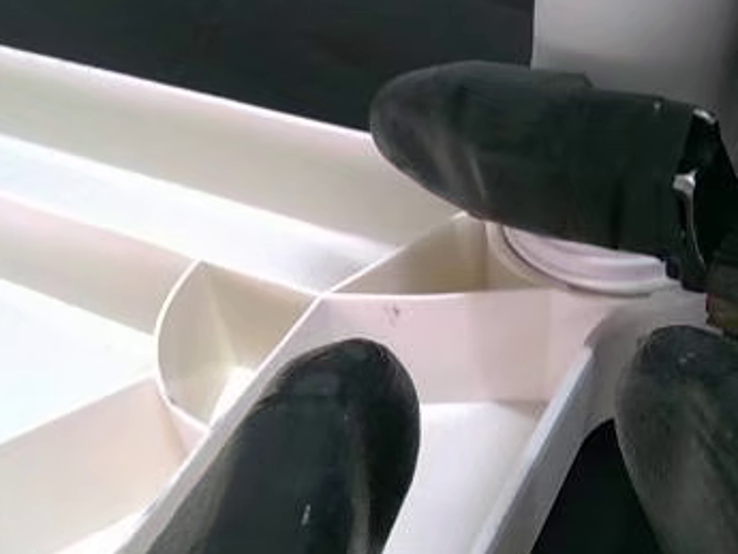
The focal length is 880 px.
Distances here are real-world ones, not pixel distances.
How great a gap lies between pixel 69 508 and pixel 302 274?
8.2 centimetres

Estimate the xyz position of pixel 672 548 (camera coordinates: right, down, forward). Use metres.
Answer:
(0.028, 0.025, 0.077)

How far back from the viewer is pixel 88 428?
0.178 metres

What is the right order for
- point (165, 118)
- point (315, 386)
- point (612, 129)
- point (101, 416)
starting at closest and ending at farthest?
point (315, 386) < point (612, 129) < point (101, 416) < point (165, 118)

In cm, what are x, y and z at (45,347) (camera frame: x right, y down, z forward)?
(-8.2, 1.8, 22.8)

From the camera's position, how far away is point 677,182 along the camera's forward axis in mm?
122

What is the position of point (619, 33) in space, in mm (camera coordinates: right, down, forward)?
(41, -40, 141)

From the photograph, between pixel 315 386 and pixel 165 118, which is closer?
pixel 315 386

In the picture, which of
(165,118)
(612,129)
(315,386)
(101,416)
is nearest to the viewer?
(315,386)

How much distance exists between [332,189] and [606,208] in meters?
0.115

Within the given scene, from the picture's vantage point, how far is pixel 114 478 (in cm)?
18.4

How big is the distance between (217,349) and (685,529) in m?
0.144

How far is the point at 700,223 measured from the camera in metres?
0.124

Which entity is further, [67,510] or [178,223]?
[178,223]

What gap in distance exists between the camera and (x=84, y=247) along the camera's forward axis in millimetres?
223

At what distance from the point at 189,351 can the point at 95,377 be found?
0.036 m

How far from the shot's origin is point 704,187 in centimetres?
12.3

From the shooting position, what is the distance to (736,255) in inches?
4.73

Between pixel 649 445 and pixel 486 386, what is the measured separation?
10.7cm

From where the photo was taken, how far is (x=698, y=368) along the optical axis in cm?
7.9

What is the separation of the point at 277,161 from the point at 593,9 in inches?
4.61

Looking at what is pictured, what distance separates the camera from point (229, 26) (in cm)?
36.7

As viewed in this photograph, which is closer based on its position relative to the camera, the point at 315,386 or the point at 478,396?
the point at 315,386
